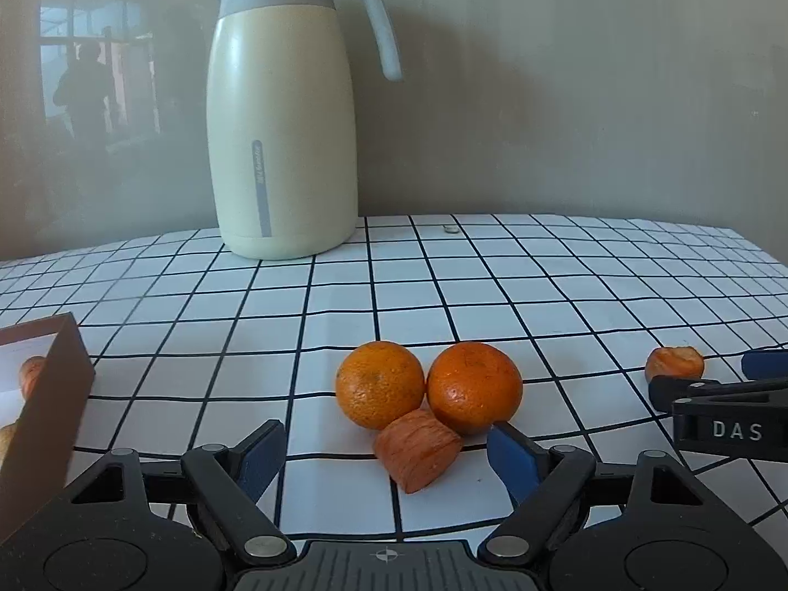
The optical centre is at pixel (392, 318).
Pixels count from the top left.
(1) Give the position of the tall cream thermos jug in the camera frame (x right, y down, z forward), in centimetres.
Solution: (-7.9, -16.4, 27.8)
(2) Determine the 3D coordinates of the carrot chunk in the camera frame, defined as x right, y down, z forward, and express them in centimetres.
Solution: (1.2, 4.5, 14.9)
